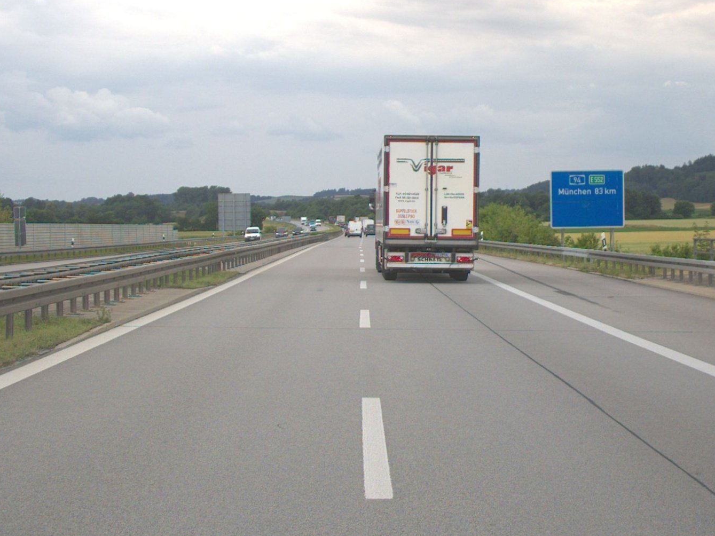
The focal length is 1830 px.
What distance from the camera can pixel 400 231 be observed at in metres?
48.5

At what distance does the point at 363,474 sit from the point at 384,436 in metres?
2.07

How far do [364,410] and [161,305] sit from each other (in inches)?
721

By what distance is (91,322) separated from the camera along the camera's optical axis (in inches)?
1025

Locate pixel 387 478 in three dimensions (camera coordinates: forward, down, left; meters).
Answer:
(11.20, 1.28, -0.18)

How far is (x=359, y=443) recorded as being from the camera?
42.7 ft

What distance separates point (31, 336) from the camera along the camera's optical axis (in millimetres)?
24356

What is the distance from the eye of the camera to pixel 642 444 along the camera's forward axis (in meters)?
13.2

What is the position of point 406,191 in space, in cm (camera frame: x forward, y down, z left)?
(4842, -200, -130)

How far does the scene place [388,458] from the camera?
39.9 ft

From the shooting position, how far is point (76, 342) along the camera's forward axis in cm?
2339

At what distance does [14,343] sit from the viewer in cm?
2297

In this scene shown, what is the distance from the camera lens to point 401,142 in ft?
159

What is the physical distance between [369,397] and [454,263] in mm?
32449

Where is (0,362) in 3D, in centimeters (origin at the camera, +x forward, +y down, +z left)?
(1944, 99, 379)
